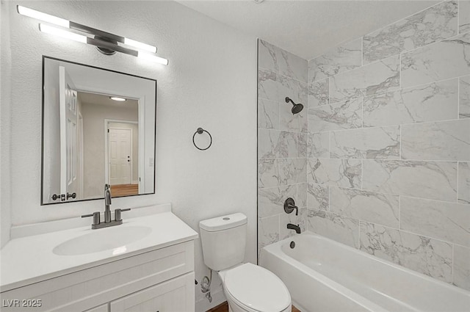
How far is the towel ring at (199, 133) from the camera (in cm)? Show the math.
Edges: (201, 127), (201, 150)
Physical span ≈ 19.2 cm
Apparent span = 150 - 127 = 23 px
Focal length ≈ 200 px
Depth = focal length * physical span / apparent span = 200 * 19.2 / 23 = 167.0 cm
